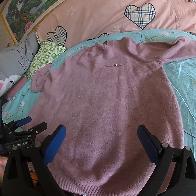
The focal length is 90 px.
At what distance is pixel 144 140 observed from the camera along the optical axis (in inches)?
3.30

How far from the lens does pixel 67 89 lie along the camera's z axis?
311 mm

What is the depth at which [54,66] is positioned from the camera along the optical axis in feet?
1.727

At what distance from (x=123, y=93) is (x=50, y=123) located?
0.215 metres

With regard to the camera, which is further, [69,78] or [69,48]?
[69,48]

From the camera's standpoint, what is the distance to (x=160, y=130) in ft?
0.394

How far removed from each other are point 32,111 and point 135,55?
44.1cm

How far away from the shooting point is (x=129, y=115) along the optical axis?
6.90 inches

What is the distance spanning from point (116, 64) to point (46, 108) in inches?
11.08

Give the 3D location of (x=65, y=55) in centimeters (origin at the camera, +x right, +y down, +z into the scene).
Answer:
(-20.6, -26.9, 52.8)

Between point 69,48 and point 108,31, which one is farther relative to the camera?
point 69,48

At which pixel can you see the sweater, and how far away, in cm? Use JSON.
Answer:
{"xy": [109, 102], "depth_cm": 21.2}

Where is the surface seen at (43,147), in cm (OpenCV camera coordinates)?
(-4.8, 4.2, 6.2)

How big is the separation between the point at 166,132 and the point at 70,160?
0.181m

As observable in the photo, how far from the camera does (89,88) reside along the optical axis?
0.269m

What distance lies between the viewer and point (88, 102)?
235mm

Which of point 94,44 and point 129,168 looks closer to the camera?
point 129,168

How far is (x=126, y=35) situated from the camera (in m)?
0.398
